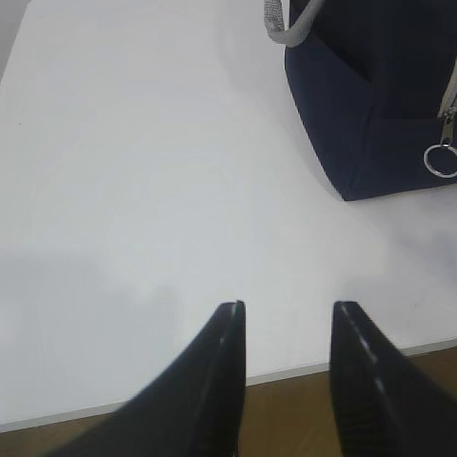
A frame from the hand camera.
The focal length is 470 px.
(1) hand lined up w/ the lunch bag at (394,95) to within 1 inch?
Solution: no
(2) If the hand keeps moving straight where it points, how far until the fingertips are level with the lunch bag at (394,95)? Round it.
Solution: 0.23 metres
